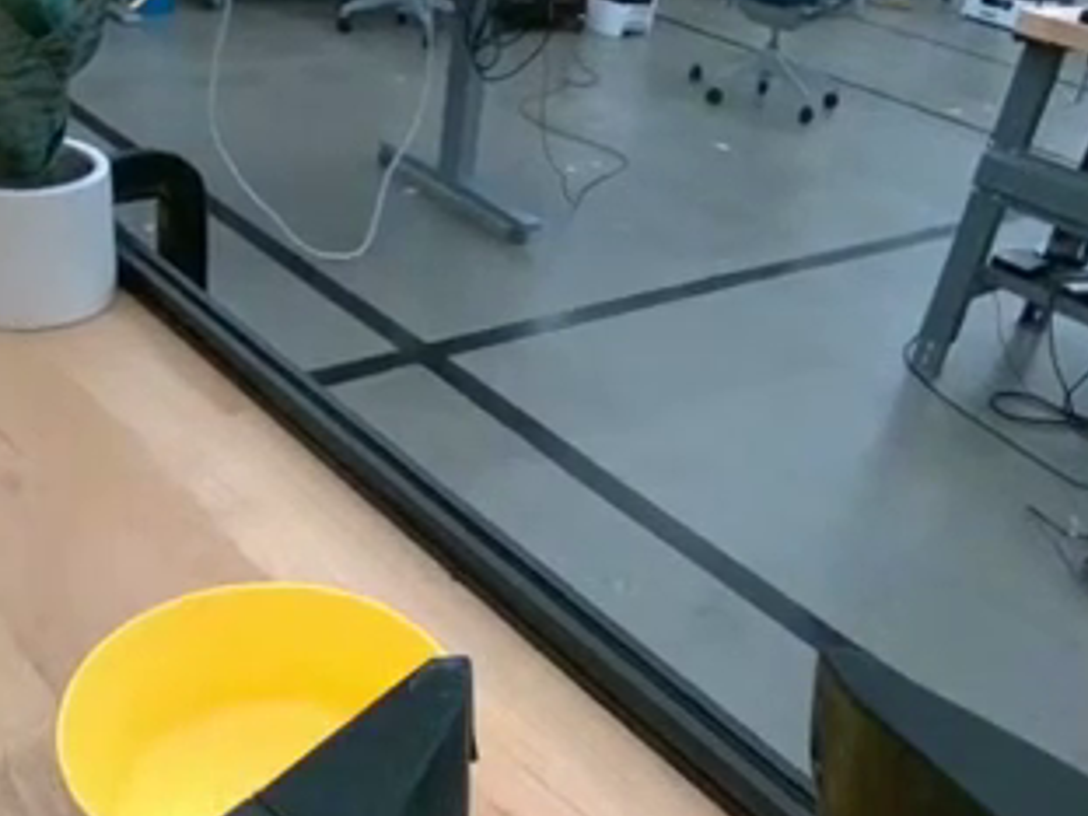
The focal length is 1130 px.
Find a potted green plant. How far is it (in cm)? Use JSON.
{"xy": [15, 183], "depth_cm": 58.8}
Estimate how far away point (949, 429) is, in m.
2.657
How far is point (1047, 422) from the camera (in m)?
2.763
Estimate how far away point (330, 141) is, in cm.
379.1
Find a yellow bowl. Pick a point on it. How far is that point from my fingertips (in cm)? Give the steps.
Where the fingertips would meet: pixel (634, 701), depth ~ 10.9 cm
Yellow bowl: pixel (211, 691), depth ~ 38.0 cm
Forward = object depth - fingertip depth = 38.0 - 10.9 = 27.1 cm
Right of the fingertips ~ -11.6 cm
Down from the fingertips ~ 4.3 cm
Distance = sqrt(forward**2 + right**2 + down**2) = sqrt(27.1**2 + (-11.6)**2 + 4.3**2) = 29.8 cm
